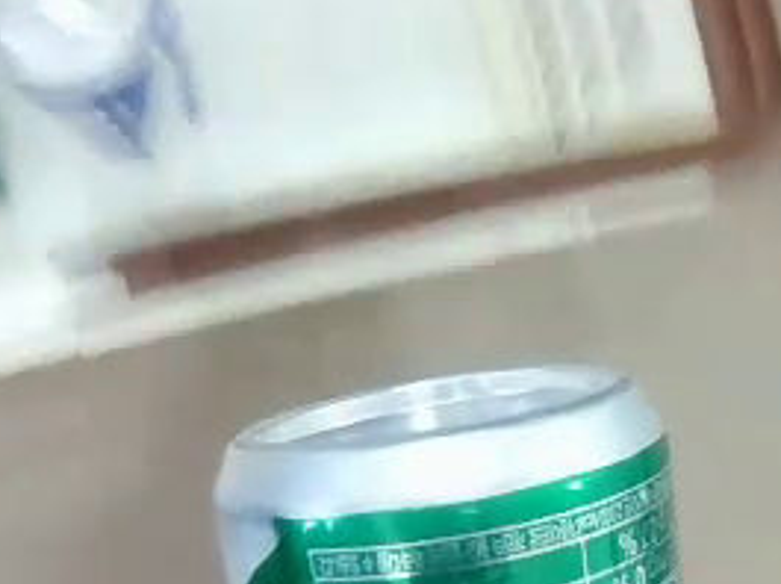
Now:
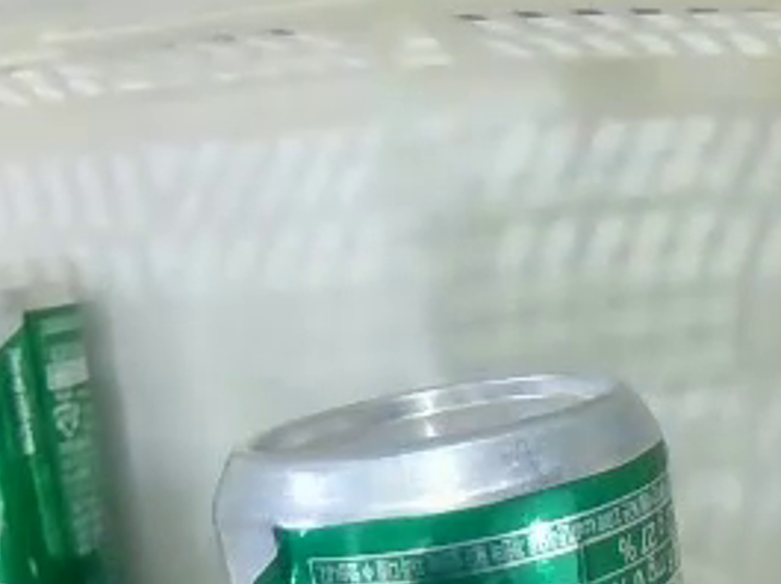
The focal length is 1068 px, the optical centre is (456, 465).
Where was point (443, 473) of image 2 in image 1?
moved
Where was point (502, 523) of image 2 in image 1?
moved
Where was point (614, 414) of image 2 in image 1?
moved
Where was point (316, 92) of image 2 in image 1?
out of view
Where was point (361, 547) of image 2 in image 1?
moved
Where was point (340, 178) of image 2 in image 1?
out of view
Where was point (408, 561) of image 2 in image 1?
moved
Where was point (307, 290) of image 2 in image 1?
out of view
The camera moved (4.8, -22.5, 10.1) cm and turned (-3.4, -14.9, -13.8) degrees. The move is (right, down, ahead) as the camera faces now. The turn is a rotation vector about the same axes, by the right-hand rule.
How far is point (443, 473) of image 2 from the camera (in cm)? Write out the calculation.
Match in image 1: it moved, so can't triangulate
Depth by eye ≈ 10.1 cm
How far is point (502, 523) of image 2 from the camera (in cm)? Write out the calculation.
Match in image 1: it moved, so can't triangulate
Depth by eye ≈ 10.1 cm
